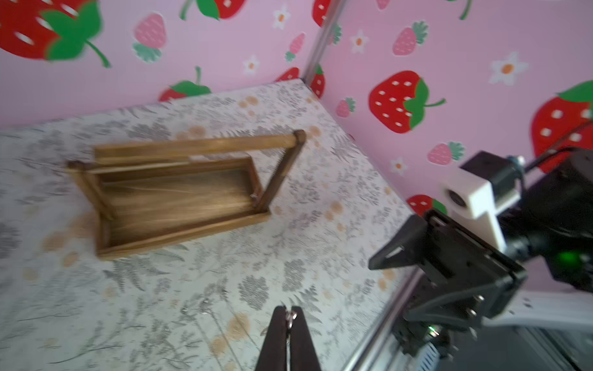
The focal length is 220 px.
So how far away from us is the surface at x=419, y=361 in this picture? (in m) 0.460 meters.
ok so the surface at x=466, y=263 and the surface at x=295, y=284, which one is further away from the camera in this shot The surface at x=295, y=284.
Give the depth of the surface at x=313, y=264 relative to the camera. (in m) 0.486 meters.
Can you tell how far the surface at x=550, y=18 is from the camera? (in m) 0.436 meters.
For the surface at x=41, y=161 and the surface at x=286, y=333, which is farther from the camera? The surface at x=41, y=161.
